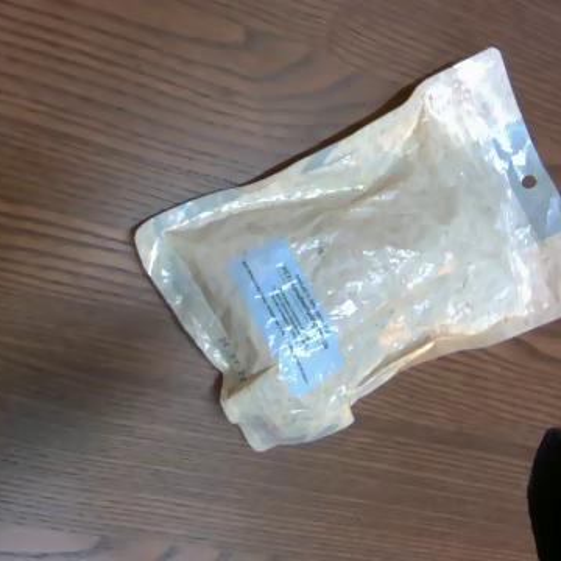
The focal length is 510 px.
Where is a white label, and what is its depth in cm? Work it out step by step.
Location: (289, 315)
Edge pixels: (255, 249), (323, 380)
Span in pixels = sqrt((323 - 255)^2 + (380 - 249)^2) = 148 px
Actual span: about 7.6 cm
Depth = focal length * actual span / span in pixels = 510 * 7.6 / 148 = 26.2 cm
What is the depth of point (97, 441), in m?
0.267
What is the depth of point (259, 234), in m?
0.264
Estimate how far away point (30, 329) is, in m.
0.256
